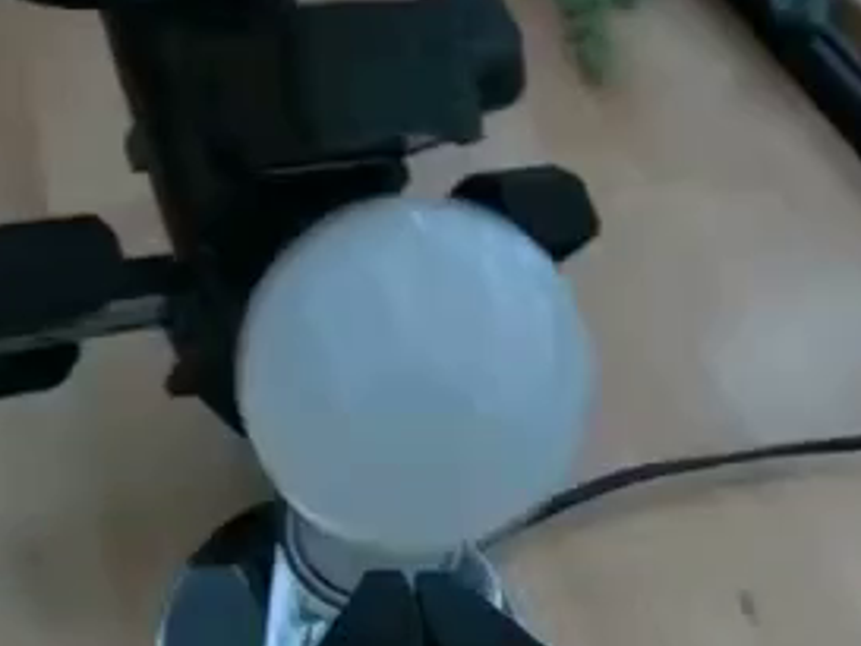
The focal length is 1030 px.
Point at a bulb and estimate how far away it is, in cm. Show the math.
Pixel: (414, 351)
Opposite edges: (335, 213), (494, 531)
Size in the image = sqrt((494 - 335)^2 + (531 - 213)^2) = 356 px
True size: about 5.7 cm
Depth = focal length * true size / size in the image = 1030 * 5.7 / 356 = 16.5 cm
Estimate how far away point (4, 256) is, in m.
0.240
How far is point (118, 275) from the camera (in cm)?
25.0
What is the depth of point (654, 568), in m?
0.314
